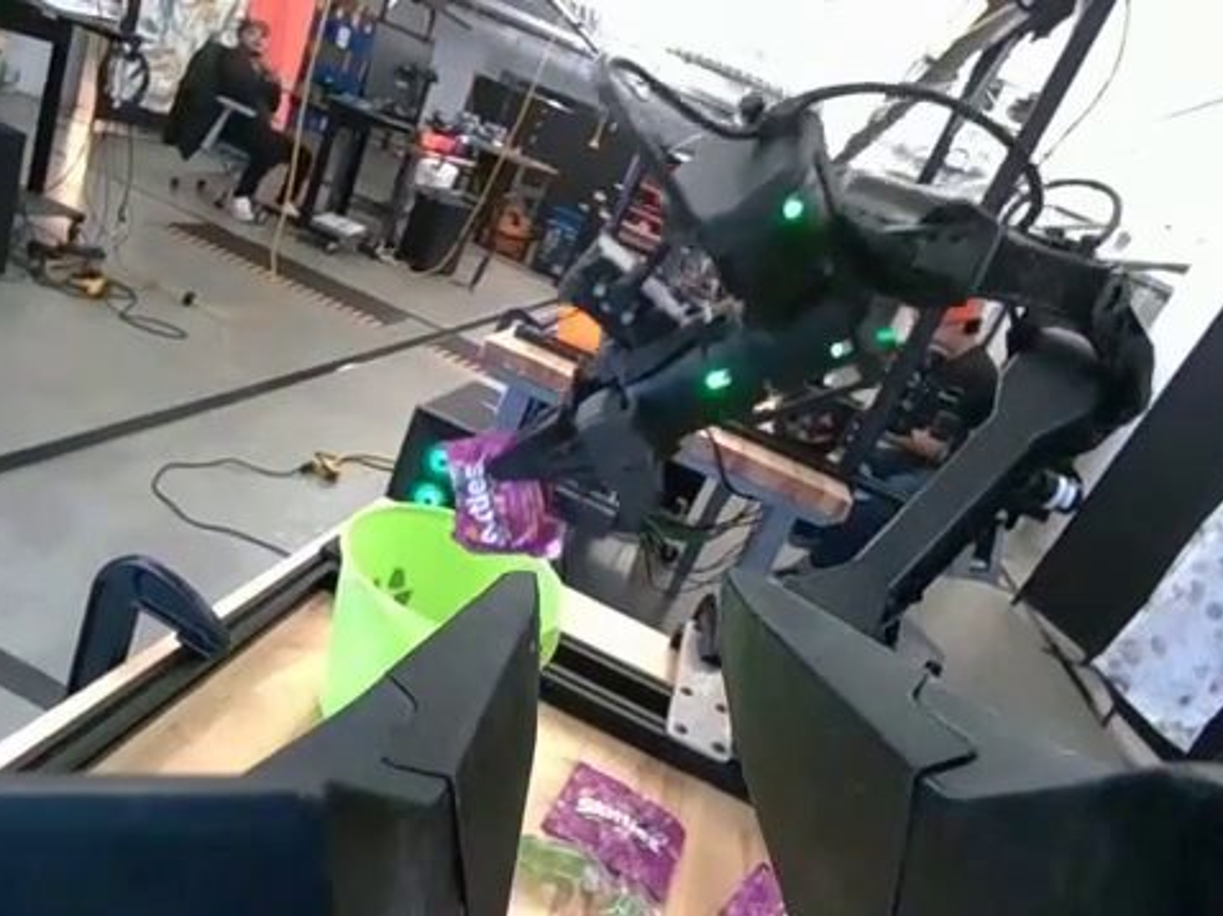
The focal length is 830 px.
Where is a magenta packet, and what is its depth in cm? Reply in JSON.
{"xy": [510, 523], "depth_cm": 47.5}
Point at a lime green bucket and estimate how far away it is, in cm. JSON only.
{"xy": [413, 576], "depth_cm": 57.8}
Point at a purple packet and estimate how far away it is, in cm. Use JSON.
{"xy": [617, 827], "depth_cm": 51.8}
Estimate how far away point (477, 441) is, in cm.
48.0
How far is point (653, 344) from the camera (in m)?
0.41
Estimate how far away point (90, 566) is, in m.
1.91
